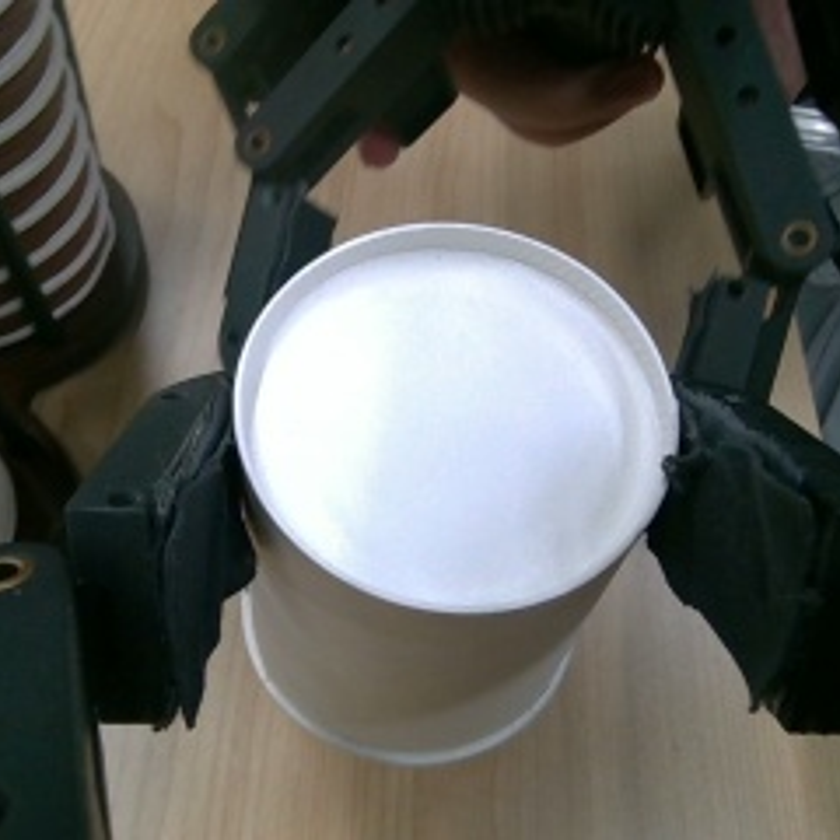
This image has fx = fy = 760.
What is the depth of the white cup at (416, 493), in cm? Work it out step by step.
Real span ≈ 4.8 cm
Opposite edges: (253, 493), (663, 493)
Apparent span = 663 - 253 = 410 px
Distance = focal length * real span / apparent span = 760 * 4.8 / 410 = 8.9 cm
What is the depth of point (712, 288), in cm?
12.0
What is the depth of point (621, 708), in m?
0.216
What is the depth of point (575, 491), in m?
0.091
